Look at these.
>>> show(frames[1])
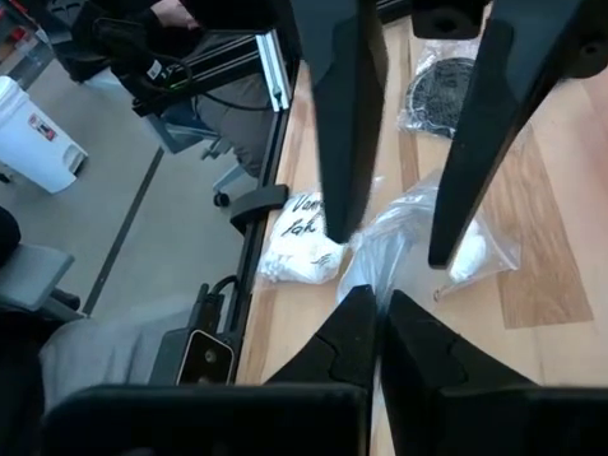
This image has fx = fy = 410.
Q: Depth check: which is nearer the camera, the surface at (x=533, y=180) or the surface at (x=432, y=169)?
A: surface at (x=533, y=180)
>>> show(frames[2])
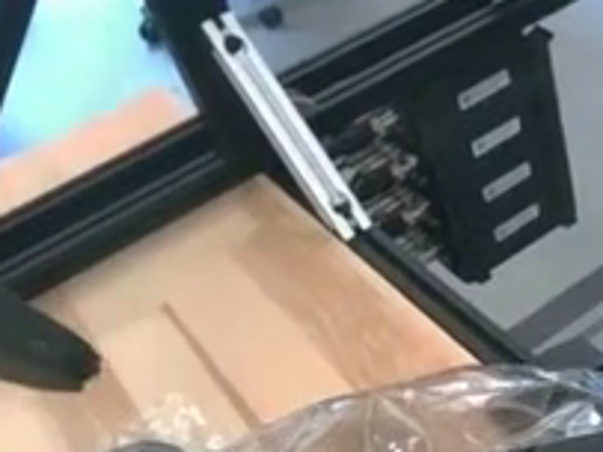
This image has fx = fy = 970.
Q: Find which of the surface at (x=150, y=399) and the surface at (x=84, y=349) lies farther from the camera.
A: surface at (x=150, y=399)
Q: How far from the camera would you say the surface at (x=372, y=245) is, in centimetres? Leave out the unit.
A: 56.1
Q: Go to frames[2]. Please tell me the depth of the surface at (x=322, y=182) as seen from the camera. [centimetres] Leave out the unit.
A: 57.9
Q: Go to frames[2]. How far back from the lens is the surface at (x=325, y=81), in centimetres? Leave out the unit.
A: 68.8
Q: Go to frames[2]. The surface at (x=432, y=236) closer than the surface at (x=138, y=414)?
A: no
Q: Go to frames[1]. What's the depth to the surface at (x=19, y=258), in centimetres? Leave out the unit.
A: 71.3
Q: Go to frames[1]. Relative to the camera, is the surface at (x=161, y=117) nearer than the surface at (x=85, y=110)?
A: yes
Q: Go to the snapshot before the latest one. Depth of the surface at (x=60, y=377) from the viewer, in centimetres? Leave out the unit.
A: 68.4
